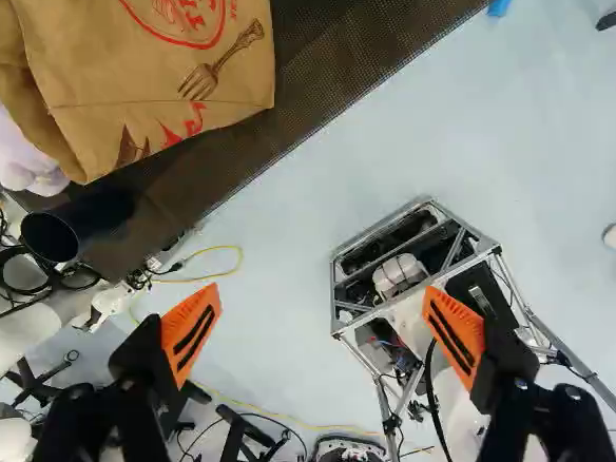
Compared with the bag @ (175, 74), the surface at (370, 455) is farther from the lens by 1515 millimeters.
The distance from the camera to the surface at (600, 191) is 1116 millimeters.
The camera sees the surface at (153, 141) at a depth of 249 millimeters.
